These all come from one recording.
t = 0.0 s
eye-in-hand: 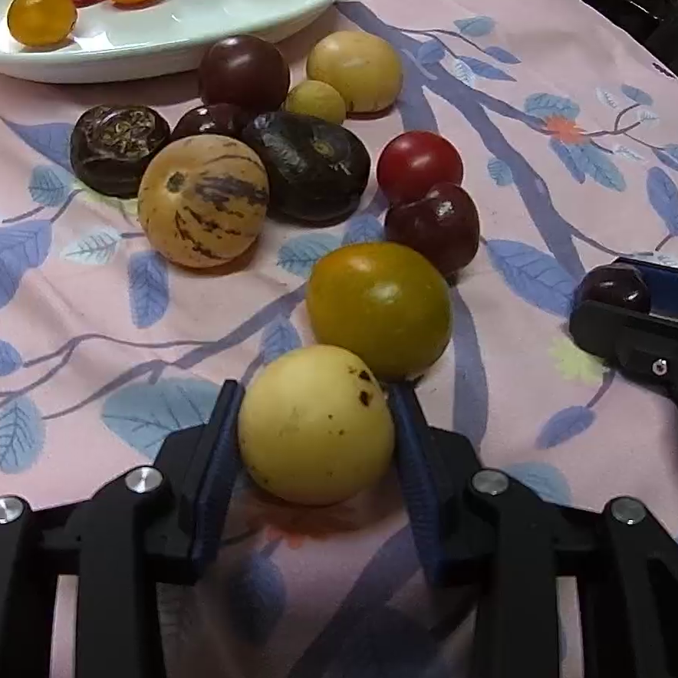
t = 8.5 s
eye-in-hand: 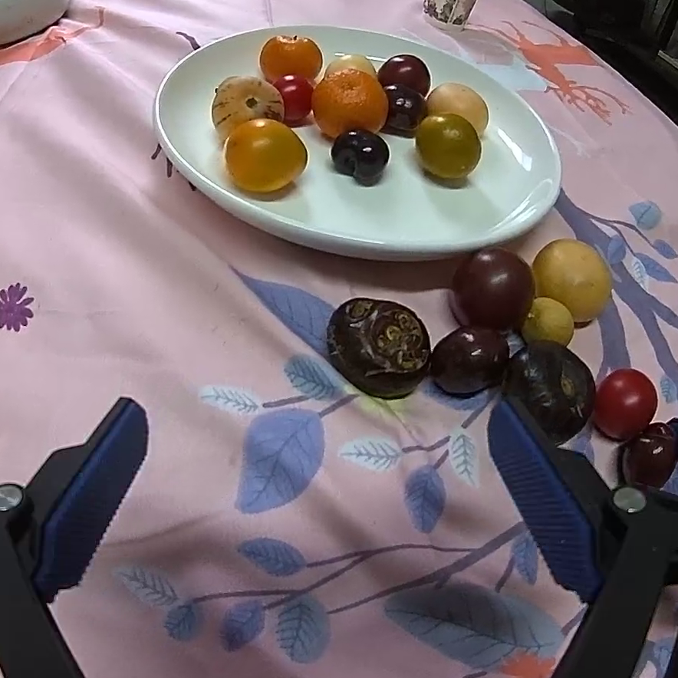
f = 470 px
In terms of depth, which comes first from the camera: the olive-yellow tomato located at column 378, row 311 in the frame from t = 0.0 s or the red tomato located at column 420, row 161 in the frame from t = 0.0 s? the olive-yellow tomato
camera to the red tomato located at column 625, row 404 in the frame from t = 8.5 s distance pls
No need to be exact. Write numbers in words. one hundred sixty-five millimetres
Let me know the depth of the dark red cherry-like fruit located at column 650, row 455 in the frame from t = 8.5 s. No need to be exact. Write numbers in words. one hundred forty-nine millimetres
